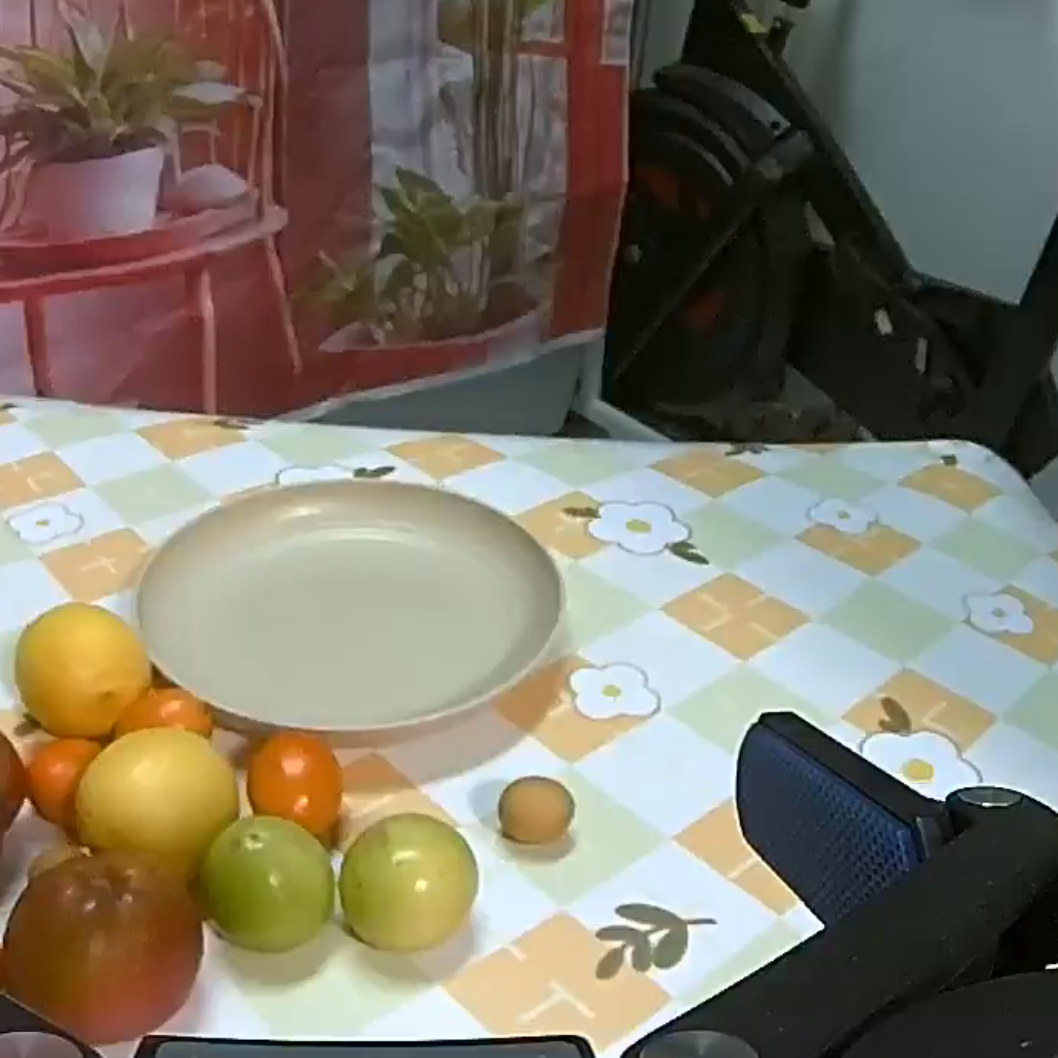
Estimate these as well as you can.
Which thirds line would the exercise bike at x=763, y=272 have to cross the centre of the frame to reach: right or left?

left

After turning this image 90 degrees to the right, is the exercise bike at x=763, y=272 in the top or bottom half?

bottom

